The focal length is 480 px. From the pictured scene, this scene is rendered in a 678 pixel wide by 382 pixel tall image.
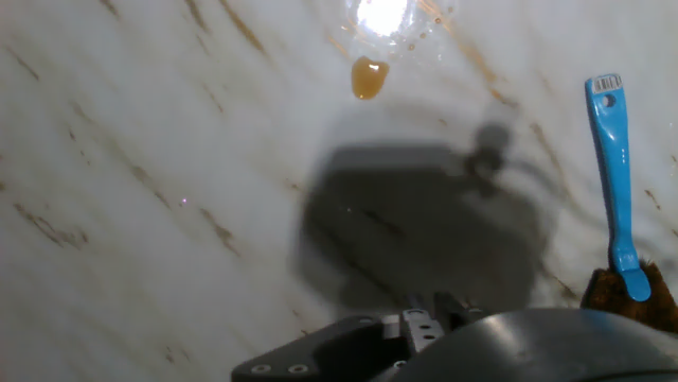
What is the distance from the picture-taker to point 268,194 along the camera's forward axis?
0.43 meters

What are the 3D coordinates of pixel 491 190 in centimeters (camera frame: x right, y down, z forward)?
(12.6, -0.2, 41.5)

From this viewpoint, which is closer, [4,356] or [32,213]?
[32,213]

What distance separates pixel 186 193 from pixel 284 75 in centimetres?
13.8

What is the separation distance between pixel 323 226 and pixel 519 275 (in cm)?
18.2

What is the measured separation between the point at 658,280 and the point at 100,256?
493 millimetres

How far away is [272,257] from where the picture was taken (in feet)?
1.45

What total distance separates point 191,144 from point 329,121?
0.12 meters

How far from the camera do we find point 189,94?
0.41 metres

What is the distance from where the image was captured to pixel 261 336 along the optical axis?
18.22 inches

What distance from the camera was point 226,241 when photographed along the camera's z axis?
1.445ft

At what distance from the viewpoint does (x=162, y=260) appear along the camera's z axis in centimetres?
44.9

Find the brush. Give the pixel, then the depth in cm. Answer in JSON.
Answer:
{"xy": [611, 181], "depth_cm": 39.4}

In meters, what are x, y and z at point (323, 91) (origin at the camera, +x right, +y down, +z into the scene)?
(-0.019, -0.085, 0.402)

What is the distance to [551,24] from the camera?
379 mm

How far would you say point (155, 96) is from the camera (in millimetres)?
411

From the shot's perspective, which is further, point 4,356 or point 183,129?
point 4,356

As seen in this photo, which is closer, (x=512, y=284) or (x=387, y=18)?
(x=387, y=18)
